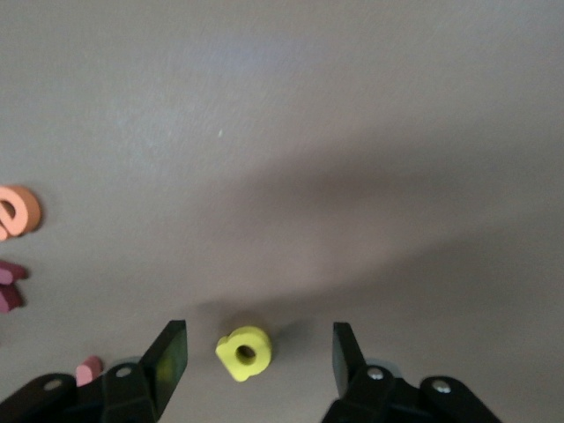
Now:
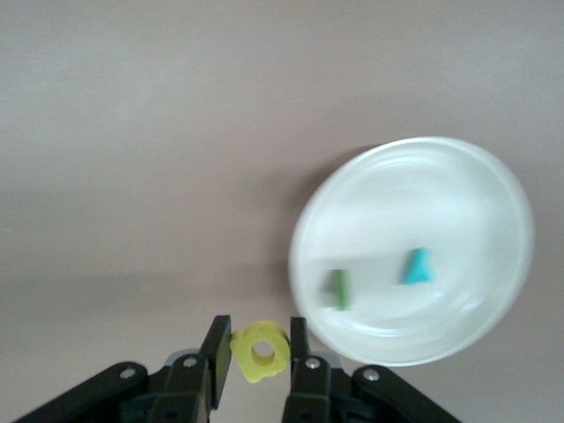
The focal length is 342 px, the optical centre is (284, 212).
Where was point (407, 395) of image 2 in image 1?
on the gripper
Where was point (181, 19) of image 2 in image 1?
out of view
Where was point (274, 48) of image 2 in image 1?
out of view
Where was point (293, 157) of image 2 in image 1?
out of view
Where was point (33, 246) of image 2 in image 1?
[258, 152]
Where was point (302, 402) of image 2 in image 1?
on the gripper
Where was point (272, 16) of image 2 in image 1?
out of view
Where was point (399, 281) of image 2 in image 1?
out of view
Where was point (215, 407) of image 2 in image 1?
on the gripper
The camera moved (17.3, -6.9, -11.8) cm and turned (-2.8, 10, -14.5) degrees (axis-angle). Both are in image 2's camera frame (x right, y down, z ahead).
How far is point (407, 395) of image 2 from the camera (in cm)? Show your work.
Match in image 1: it moves with the camera, so can't triangulate
Depth by eye ≈ 9.9 cm
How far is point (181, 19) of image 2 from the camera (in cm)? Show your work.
Match in image 1: out of view, so can't triangulate
Depth by eye ≈ 24.4 cm
